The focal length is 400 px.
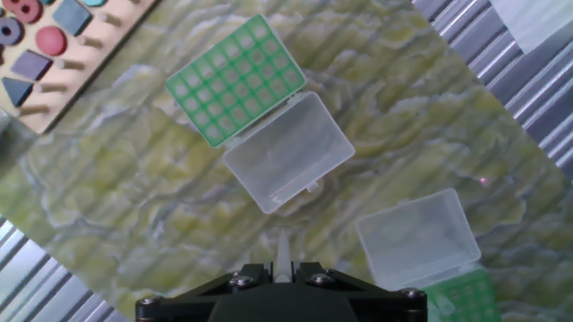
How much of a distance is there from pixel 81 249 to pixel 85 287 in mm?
59

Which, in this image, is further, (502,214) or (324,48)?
(502,214)

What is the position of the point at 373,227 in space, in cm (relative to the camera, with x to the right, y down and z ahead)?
(12.4, 10.4, 59.5)

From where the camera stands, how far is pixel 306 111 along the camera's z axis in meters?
0.56

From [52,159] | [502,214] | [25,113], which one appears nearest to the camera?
[25,113]

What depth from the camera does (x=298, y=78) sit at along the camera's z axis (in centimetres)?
42.1

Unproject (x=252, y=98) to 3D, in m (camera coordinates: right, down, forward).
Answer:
(-0.038, -0.061, 0.422)

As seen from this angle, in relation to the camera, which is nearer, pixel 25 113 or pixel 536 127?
pixel 25 113

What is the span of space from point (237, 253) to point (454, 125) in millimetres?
361

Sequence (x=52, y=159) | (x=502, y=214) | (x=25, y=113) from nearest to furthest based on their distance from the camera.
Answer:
(x=25, y=113) → (x=52, y=159) → (x=502, y=214)

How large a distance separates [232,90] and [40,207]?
0.36m

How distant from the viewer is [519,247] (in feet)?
1.99

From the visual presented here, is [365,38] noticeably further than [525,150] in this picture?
No

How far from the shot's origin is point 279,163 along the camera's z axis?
1.875 feet

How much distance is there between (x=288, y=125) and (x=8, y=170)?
1.286ft

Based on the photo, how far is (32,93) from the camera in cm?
53.4

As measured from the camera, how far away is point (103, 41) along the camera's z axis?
1.720 ft

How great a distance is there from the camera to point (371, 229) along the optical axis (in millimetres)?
595

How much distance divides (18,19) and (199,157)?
11.19 inches

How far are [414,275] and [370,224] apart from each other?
0.11 meters

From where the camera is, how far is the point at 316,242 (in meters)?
0.60

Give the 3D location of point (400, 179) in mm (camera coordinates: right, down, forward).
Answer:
(160, 32, 582)

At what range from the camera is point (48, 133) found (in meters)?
0.55
